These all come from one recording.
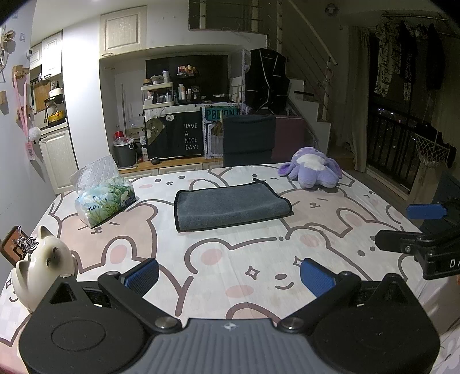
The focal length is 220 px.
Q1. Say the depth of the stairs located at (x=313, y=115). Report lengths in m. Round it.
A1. 2.2m

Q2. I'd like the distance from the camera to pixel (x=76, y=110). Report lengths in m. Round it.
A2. 1.6m

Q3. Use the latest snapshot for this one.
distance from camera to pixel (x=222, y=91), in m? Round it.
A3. 2.3m

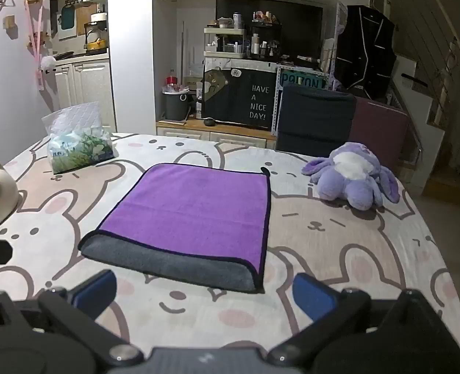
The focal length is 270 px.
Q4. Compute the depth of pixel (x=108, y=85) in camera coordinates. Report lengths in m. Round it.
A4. 2.3m

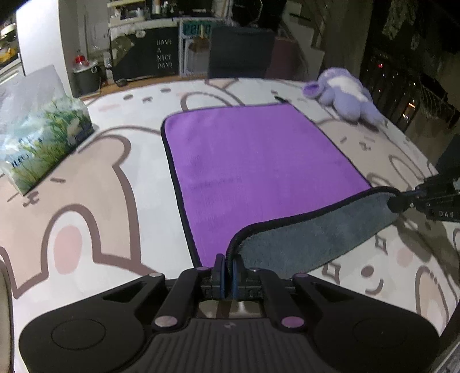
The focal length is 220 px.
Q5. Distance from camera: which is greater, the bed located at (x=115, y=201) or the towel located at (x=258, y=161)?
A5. the towel

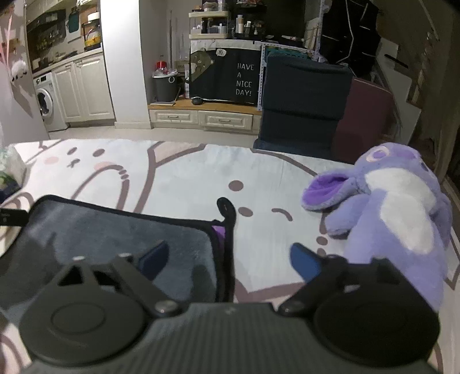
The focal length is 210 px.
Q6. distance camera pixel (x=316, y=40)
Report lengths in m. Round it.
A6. 1.2m

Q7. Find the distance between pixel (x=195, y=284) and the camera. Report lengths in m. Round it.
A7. 0.2m

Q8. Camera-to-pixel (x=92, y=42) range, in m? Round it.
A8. 1.4m

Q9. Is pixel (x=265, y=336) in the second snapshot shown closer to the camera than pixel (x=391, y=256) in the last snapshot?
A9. no

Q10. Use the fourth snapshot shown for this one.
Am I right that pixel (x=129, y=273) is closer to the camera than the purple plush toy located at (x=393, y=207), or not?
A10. yes

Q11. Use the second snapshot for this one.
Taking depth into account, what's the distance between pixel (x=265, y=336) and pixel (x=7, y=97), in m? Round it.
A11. 1.3m

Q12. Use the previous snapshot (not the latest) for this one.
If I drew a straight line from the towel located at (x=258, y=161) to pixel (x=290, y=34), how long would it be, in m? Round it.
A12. 2.2m

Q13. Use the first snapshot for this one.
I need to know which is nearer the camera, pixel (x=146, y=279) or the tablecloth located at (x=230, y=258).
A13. pixel (x=146, y=279)

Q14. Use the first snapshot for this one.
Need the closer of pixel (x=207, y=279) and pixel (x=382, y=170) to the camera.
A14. pixel (x=207, y=279)

